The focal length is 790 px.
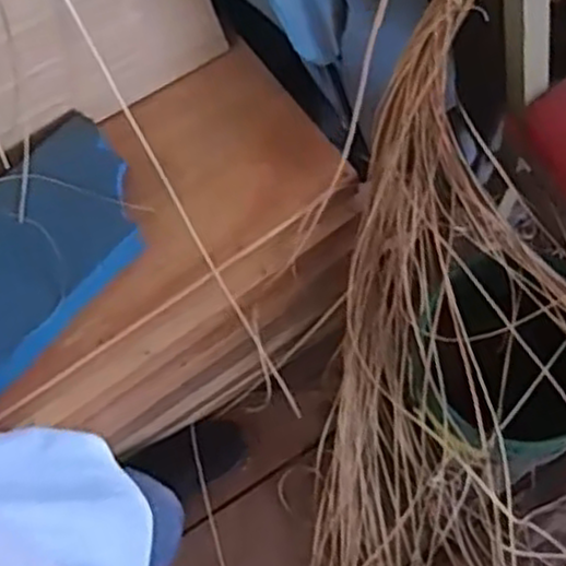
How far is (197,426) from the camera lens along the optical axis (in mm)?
1343

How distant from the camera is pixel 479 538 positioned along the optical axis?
1253 millimetres

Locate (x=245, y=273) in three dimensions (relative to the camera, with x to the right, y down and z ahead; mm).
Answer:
(-52, -14, 1155)

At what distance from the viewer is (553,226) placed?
1.244 meters

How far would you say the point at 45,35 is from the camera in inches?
42.94

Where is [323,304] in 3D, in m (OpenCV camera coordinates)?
(0.068, 0.034, 1.282)

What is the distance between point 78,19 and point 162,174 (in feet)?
0.781

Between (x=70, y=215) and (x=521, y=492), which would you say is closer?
(x=70, y=215)

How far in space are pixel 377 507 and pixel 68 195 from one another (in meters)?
0.675

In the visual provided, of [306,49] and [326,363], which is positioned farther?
[326,363]

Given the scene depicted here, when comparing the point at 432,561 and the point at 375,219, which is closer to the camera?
the point at 375,219

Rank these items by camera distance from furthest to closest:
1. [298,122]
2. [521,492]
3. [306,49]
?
[521,492], [298,122], [306,49]

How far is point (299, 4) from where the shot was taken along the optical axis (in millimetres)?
1078

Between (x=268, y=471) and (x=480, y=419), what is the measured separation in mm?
443

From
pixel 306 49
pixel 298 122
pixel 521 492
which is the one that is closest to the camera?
pixel 306 49

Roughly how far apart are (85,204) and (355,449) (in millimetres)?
549

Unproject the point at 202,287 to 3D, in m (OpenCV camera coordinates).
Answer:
(-0.111, 0.007, 1.135)

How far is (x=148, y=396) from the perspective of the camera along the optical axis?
4.003ft

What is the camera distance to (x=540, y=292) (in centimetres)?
103.1

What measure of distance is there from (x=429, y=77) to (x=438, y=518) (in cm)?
70.3

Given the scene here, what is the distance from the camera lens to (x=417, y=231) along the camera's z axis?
1.106 m

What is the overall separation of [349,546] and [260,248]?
502mm

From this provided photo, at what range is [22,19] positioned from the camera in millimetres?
1063
